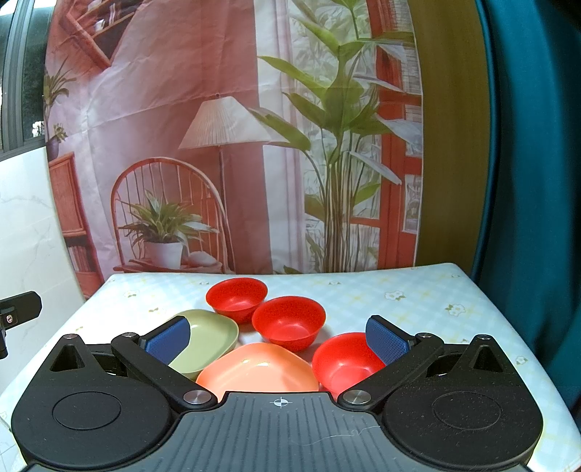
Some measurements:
closest between the point at (190, 354) and the point at (288, 157): The point at (190, 354).
closest between the point at (285, 80) and the point at (132, 186): The point at (285, 80).
closest between the point at (154, 319) and the point at (135, 295): The point at (154, 319).
distance from camera to the point at (489, 253): 21 inches.
